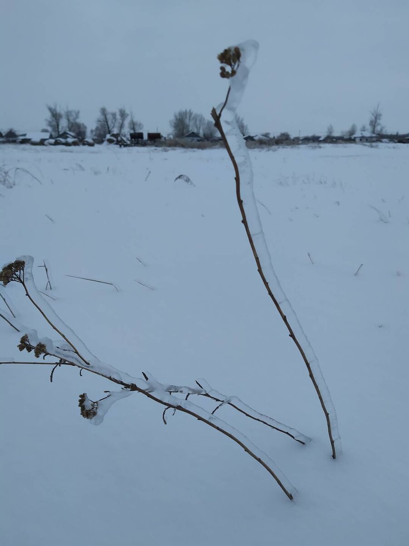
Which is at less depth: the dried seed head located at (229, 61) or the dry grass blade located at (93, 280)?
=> The dried seed head
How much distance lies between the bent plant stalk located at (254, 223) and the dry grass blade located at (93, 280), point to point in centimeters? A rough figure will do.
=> 114 centimeters
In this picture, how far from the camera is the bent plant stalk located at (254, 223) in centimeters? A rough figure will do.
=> 46 centimeters
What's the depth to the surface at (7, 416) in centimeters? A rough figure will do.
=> 82 centimeters
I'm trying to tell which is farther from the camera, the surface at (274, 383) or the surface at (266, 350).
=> The surface at (266, 350)
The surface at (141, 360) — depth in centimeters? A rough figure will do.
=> 103 centimeters
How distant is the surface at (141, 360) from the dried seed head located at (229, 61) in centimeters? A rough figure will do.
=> 80 centimeters
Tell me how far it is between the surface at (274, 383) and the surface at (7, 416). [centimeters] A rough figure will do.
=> 57 centimeters
